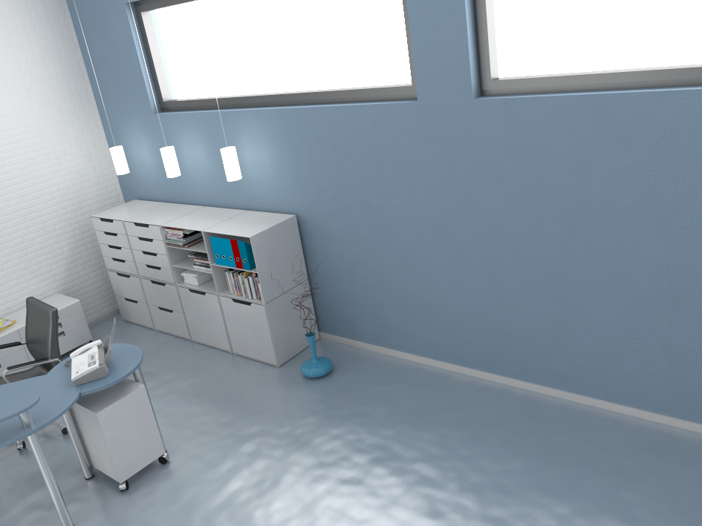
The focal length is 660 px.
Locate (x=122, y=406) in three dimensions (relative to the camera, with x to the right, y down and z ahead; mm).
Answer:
(-1433, 905, 4105)

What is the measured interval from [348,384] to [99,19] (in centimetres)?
403

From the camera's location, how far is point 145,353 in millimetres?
6006

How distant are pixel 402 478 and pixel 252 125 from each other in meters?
2.99

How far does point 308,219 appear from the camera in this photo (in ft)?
17.5

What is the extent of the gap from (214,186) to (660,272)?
3.76 metres

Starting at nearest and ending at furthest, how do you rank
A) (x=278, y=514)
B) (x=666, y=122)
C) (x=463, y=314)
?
1. (x=666, y=122)
2. (x=278, y=514)
3. (x=463, y=314)

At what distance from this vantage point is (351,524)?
3.63 m

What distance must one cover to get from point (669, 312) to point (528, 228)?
3.06 feet

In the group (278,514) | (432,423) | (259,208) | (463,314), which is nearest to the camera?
(278,514)

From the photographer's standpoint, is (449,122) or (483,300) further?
(483,300)

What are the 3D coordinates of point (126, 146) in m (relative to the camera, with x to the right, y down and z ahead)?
(-2.24, -1.16, 6.54)

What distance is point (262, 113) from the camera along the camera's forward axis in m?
5.19

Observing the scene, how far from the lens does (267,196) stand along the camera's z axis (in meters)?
5.52

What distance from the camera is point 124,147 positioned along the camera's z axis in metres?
6.57

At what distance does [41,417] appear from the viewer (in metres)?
3.72

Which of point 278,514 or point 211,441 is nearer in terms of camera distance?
point 278,514

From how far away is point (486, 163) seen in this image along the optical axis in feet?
13.6

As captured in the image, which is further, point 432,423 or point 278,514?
point 432,423

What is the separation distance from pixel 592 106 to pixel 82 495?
12.8 ft

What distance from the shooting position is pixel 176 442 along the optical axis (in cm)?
462

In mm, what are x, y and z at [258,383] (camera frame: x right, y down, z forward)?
(-730, 959, 5198)

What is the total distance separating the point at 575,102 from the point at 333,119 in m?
1.76
